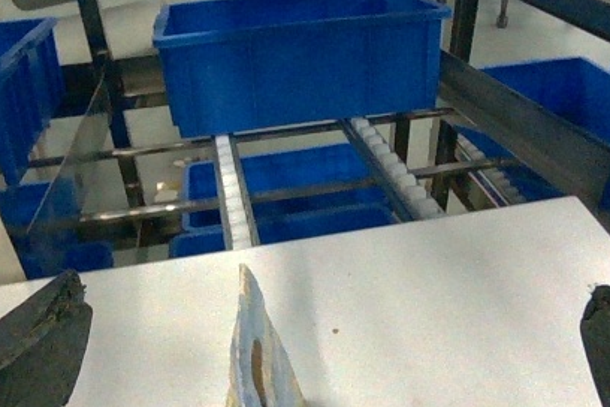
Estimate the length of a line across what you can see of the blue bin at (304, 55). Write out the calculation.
True size ≈ 44.0 cm
Edges: (165, 73), (438, 39)
Size in pixels = √((438 - 165)² + (73 - 39)²) = 275 px
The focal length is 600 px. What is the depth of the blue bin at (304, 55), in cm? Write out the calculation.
Depth = focal length × true size / size in pixels = 600 × 44.0 / 275 = 96.0 cm
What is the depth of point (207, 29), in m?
1.184
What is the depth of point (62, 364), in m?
0.089
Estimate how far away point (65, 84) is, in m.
1.172
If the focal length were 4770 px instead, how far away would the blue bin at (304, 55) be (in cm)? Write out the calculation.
Depth = focal length × true size / size in pixels = 4770 × 44.0 / 275 = 763.2 cm
